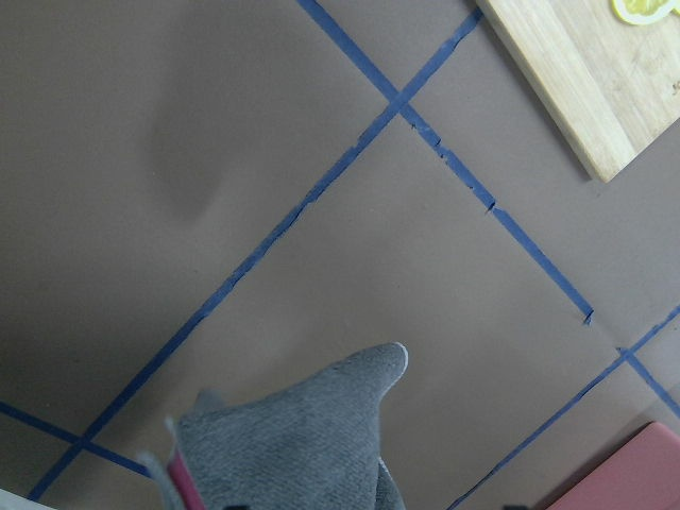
How far into the scene is pixel (238,241), counting from the camera? Give it in mm.

The depth is 389 millimetres.

Checking: how far is pixel (402,18) from my camera right now? Give it in mm.

I'd say 347 millimetres.

Depth estimate for pixel (572,124), please. Give it in mm.

About 396 millimetres from the camera.

Which is the more distant of pixel (609,107) and pixel (600,295)?

It's pixel (600,295).

